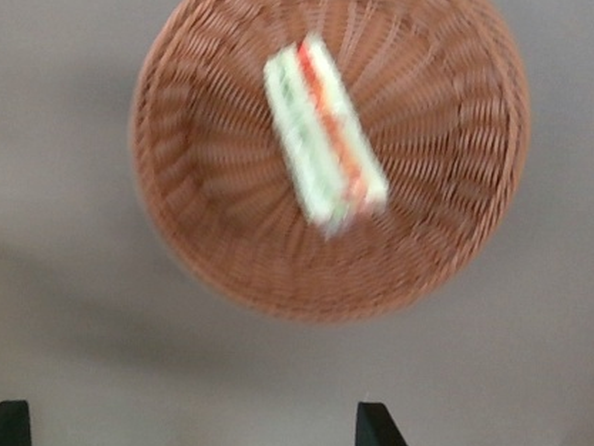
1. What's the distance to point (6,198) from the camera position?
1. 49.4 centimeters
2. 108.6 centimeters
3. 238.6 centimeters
1
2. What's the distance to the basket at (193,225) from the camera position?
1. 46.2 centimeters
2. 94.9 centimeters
1
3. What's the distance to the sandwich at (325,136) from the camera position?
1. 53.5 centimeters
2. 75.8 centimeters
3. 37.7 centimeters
3
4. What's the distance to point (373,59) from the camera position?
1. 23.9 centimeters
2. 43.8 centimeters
2
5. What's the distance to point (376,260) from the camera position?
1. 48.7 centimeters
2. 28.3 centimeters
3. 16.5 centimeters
1
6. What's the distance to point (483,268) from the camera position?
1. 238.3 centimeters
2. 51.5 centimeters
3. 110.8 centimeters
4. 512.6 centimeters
2
